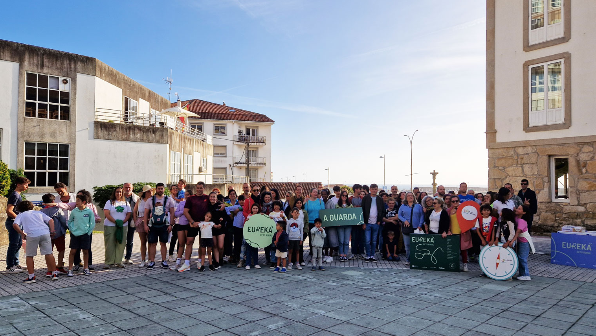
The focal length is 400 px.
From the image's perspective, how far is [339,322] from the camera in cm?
526

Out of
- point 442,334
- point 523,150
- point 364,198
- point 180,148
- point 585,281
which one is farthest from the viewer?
point 180,148

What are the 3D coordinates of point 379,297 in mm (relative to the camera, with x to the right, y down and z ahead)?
(1335, 2118, 6517)

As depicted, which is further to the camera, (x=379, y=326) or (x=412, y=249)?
(x=412, y=249)

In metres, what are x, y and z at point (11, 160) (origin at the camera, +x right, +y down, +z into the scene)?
(-13.09, -0.35, 18.24)

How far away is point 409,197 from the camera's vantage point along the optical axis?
9.62 metres

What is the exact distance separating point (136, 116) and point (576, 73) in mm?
21256

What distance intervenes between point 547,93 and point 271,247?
12.4 m

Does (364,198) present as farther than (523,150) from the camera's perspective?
No

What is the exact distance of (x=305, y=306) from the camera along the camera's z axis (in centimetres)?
597

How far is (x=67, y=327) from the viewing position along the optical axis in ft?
16.6

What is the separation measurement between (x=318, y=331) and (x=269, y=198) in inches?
184

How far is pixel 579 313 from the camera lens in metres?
5.68

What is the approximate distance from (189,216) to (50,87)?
14957 millimetres

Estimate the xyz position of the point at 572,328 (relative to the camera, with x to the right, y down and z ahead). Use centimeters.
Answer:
(351, 205, 506)

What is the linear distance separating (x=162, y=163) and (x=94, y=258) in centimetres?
1208

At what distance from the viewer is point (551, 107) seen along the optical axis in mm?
14727

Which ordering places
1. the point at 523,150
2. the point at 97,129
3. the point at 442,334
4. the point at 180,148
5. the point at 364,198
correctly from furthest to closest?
the point at 180,148 > the point at 97,129 > the point at 523,150 > the point at 364,198 > the point at 442,334

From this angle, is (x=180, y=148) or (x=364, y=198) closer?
(x=364, y=198)

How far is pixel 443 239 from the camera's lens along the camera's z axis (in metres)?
8.76

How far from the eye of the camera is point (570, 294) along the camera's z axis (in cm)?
677

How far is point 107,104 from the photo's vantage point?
2143 cm

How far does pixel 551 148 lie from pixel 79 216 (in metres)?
15.3
